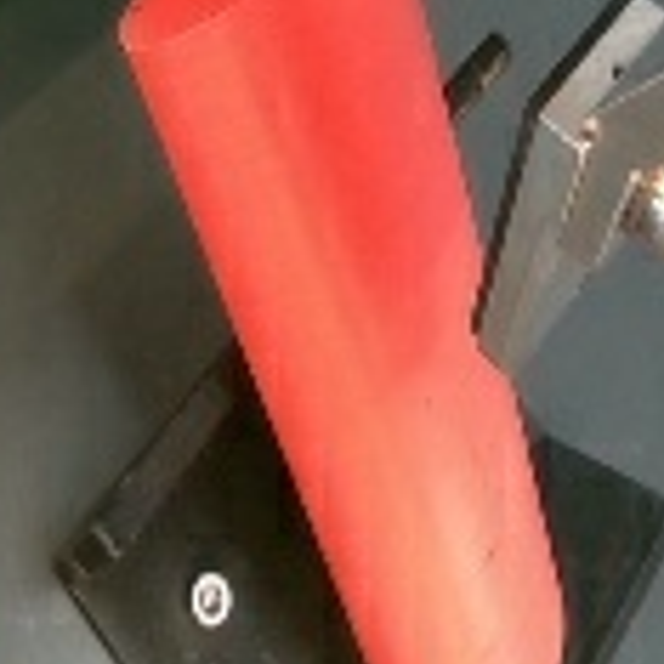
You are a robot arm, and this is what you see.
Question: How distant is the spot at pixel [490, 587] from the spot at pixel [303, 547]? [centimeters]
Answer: 5.6 cm

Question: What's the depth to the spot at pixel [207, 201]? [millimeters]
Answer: 141 mm

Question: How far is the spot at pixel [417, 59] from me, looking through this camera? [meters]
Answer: 0.149 m

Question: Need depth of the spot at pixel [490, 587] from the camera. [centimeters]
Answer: 19.2 cm

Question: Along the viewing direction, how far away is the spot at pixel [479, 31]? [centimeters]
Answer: 29.3 cm

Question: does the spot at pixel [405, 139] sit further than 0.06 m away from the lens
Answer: yes

